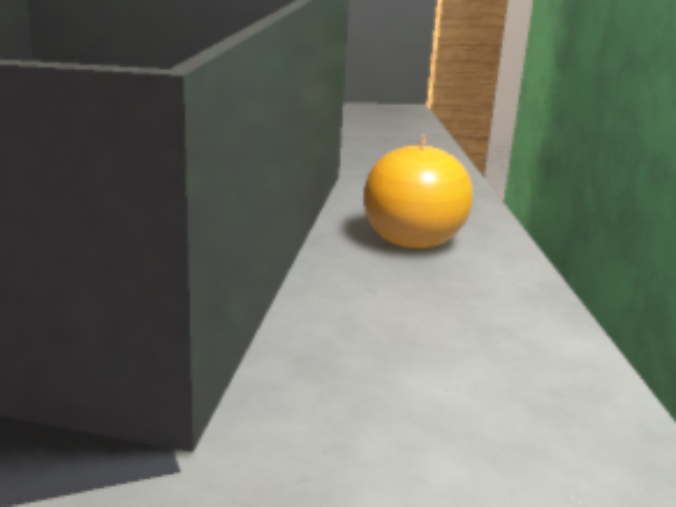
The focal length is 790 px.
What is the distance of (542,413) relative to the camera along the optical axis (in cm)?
40.5

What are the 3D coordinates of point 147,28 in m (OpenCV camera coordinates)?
(-0.167, -0.198, 0.678)

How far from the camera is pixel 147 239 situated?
1.026 feet

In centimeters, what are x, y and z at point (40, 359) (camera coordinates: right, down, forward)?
(-13.5, 4.9, 34.7)

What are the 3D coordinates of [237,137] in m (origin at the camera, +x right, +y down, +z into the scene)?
(-0.047, -0.054, 0.364)

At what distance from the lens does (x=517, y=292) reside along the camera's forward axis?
524mm

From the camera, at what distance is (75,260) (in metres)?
0.323

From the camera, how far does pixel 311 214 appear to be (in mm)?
591

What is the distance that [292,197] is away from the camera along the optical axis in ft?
1.684

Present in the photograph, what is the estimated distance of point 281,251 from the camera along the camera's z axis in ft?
1.628

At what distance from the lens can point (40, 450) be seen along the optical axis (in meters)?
0.345

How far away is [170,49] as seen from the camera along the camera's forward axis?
68.2 centimetres
